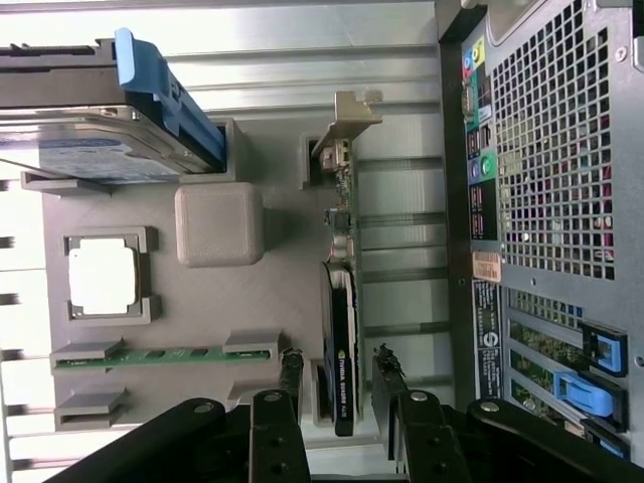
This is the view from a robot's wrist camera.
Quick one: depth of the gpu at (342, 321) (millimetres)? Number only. 201
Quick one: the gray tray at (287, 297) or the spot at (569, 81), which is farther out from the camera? gray tray at (287, 297)
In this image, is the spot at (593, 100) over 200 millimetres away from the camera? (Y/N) N
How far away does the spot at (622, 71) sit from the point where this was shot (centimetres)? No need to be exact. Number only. 13
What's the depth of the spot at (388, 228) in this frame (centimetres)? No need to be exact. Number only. 28
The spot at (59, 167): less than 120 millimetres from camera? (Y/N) N
